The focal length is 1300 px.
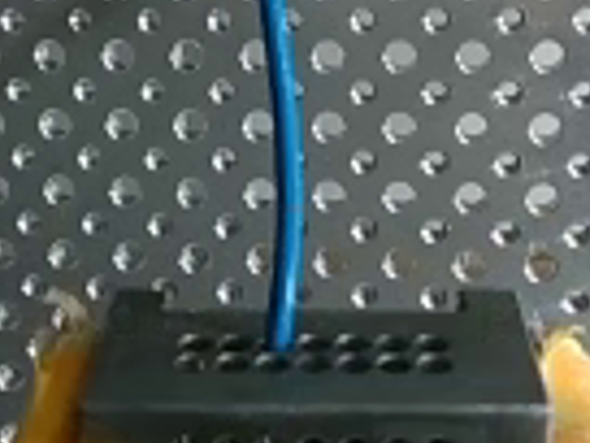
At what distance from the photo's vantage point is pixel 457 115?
0.361m

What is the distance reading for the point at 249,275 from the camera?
383 millimetres

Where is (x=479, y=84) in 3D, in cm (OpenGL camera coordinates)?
(5.1, 3.8, -35.8)

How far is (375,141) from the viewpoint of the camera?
36.6 cm

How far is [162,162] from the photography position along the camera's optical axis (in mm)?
380

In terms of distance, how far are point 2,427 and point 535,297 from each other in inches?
6.67

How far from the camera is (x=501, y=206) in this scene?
36.7 centimetres

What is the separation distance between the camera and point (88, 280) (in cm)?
39.0

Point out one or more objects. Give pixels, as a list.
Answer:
- grey connector [314, 375]

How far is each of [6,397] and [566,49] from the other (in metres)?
0.198

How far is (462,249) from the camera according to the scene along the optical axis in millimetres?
372

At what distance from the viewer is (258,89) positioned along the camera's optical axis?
0.366 meters

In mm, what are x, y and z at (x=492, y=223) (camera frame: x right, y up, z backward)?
(56, -1, -368)

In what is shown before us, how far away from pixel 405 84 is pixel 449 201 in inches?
1.40
